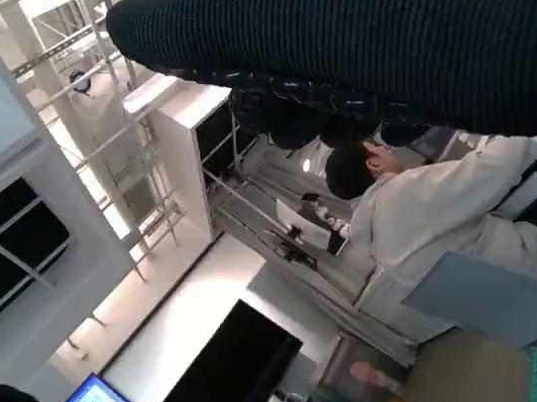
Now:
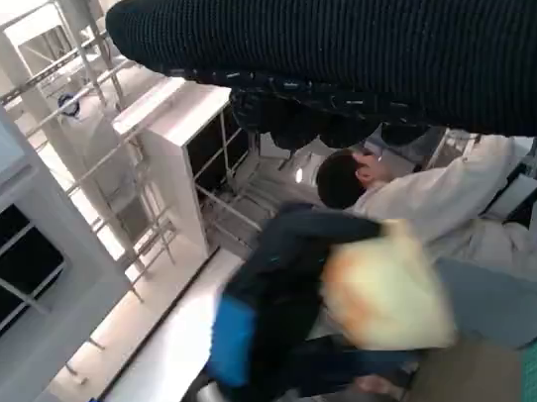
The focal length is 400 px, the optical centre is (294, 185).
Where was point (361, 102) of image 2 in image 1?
on the gripper
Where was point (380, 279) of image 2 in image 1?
moved
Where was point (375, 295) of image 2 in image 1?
moved
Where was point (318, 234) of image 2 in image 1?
moved
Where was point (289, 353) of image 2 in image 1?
moved
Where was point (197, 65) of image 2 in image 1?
on the gripper
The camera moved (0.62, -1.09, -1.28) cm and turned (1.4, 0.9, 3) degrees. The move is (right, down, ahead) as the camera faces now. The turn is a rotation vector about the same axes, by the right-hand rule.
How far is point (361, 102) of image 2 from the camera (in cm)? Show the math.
In image 1: it moves with the camera, so can't triangulate
Depth by eye ~ 8.9 cm
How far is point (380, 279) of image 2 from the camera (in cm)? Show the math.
In image 1: it moved, so can't triangulate
Depth by eye ~ 15.8 cm
